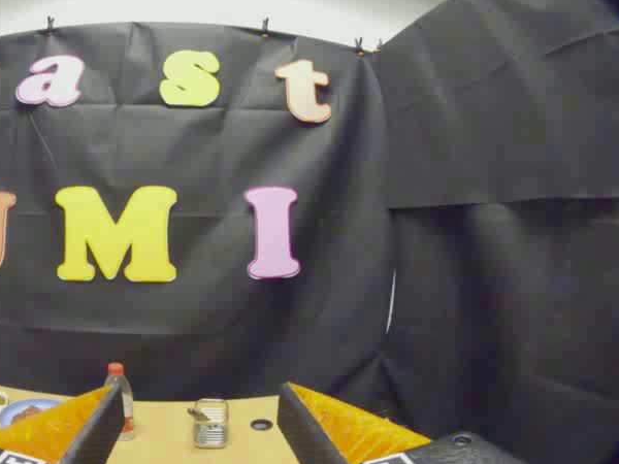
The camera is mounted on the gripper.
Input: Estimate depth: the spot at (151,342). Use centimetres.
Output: 82.8 centimetres
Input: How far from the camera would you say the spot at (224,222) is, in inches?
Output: 37.0 inches
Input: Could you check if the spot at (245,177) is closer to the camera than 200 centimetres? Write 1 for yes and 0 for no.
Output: 1
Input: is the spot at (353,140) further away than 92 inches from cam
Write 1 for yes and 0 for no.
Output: 0
